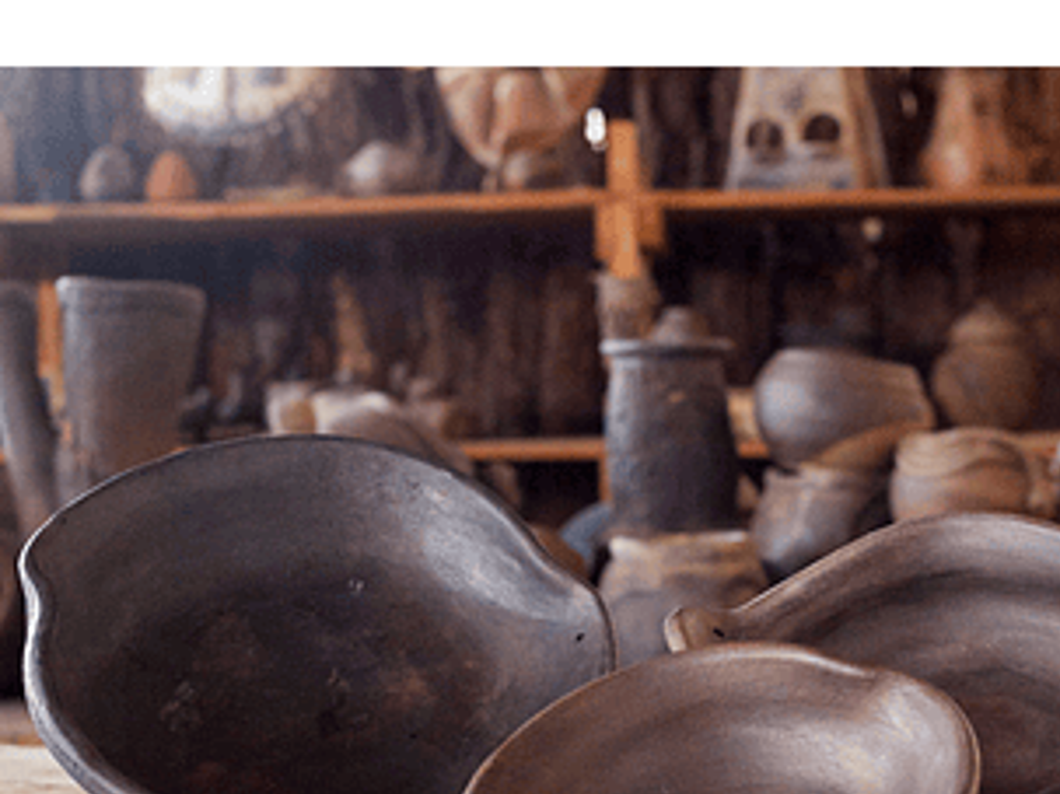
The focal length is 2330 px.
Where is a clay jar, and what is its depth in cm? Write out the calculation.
Location: (669, 431)
Opposite edges: (669, 309), (673, 533)
Size in pixels = √((673 − 669)² + (533 − 309)²) = 224 px
Real size ≈ 19.0 cm
Distance from the camera = focal length × real size / size in pixels = 2330 × 19.0 / 224 = 197.6 cm
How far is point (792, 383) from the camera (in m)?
2.077
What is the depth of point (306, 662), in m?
1.269
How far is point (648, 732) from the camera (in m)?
1.117
